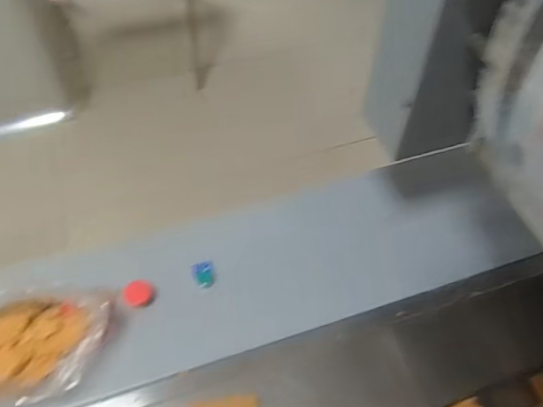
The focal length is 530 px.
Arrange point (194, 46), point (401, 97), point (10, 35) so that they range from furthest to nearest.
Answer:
point (194, 46) > point (10, 35) > point (401, 97)

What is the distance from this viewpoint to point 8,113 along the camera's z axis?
80.27 inches

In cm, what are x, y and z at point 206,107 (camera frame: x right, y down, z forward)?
(-27.2, -40.2, 218.9)

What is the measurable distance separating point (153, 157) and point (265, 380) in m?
1.256

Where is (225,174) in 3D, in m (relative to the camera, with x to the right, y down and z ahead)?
(-0.190, -0.121, 2.198)

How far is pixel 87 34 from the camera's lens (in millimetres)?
2695

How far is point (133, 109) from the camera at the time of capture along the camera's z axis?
7.141ft

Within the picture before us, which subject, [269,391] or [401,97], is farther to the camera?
[269,391]

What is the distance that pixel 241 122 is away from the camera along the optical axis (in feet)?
7.097

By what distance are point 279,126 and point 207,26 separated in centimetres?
54.3

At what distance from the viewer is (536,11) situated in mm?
233

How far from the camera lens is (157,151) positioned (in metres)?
2.240

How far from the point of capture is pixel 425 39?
562 millimetres

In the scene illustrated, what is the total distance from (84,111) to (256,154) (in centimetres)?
73.6

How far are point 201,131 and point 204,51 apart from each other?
0.327 meters

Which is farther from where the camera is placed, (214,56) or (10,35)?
(214,56)

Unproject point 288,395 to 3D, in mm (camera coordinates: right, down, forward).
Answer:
(39, 438, 1233)

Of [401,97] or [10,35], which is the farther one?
[10,35]

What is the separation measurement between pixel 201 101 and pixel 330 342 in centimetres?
131.3

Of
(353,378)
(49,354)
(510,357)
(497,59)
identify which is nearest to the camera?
(497,59)

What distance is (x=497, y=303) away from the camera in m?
1.044

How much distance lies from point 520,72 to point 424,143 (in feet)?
1.202

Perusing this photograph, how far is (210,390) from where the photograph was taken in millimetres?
1227
